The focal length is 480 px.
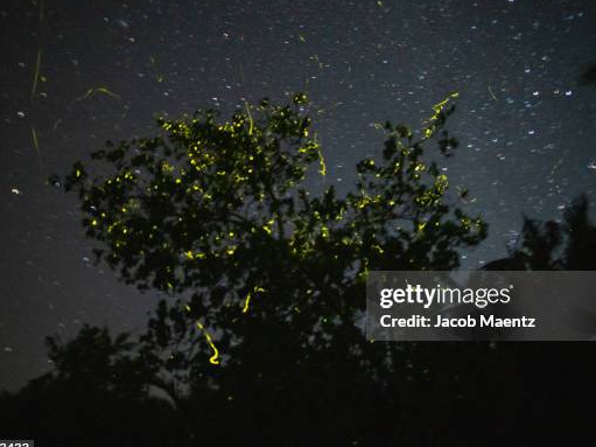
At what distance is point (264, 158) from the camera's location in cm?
872

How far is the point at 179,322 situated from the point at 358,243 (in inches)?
128

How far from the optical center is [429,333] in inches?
309

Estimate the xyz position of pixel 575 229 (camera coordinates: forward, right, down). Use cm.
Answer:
(878, 512, 11)

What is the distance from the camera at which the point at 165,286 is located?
8.15m

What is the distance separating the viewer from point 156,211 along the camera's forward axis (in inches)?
329

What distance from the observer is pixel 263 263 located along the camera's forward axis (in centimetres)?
781

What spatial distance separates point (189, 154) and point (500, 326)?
625cm

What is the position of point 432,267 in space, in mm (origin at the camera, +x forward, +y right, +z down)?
(7930, 2230, 737)

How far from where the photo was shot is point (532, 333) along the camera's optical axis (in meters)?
7.94

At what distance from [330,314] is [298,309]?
1.78 ft

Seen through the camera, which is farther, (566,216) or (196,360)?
(566,216)

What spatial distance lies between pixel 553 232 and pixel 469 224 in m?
2.10

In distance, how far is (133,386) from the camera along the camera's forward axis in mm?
8046

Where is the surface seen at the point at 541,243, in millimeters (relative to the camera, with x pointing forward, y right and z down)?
(8920, 4567, 371)

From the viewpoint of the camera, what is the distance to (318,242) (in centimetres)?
818

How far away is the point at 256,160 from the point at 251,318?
9.32 ft

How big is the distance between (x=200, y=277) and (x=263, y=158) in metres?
2.41

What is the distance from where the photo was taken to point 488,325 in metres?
8.11
